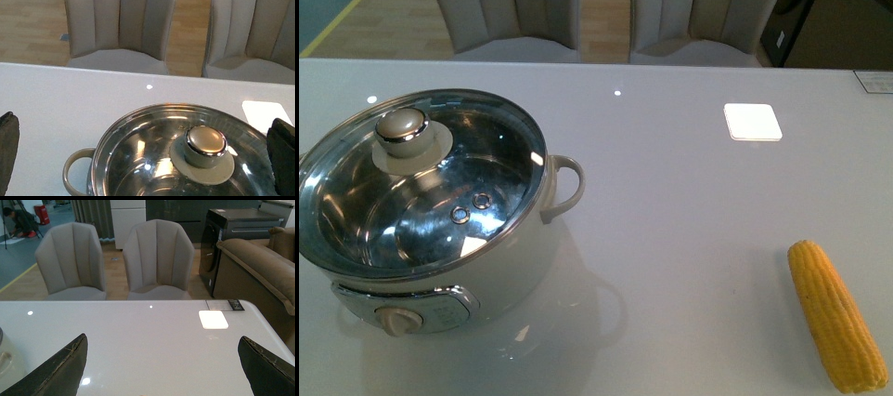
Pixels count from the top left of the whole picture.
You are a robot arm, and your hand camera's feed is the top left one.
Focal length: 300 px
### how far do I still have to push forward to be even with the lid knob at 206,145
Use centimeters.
14.5 centimeters

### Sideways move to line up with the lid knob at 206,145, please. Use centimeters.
Right 8.5 centimeters

